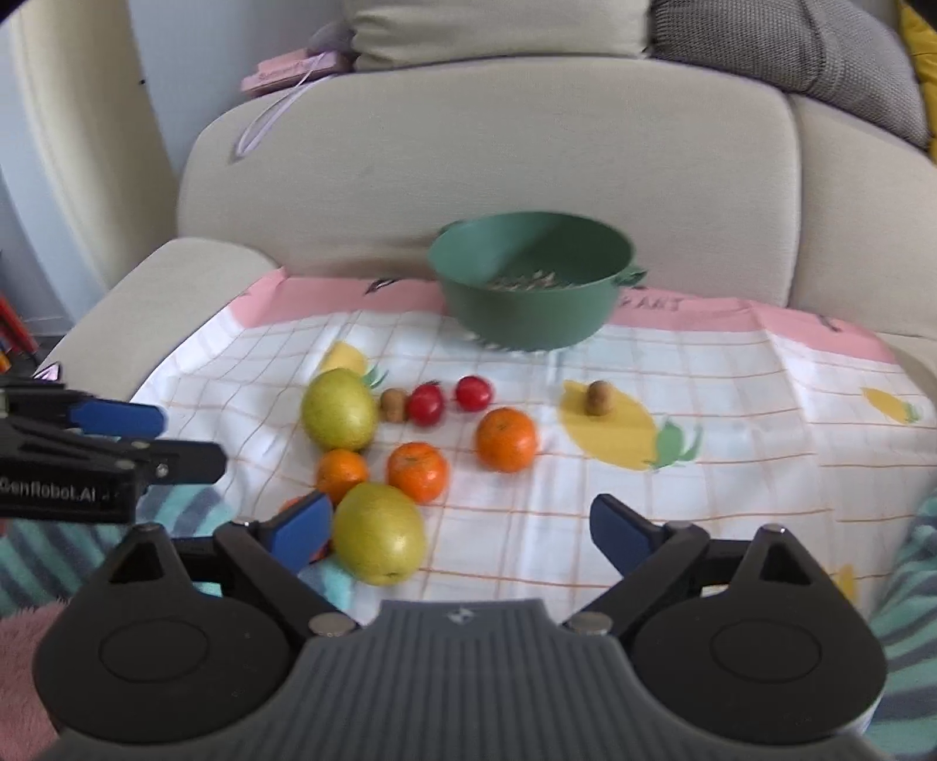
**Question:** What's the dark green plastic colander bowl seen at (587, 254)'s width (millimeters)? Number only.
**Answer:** 174

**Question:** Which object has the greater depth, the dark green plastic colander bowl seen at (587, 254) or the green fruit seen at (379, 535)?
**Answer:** dark green plastic colander bowl

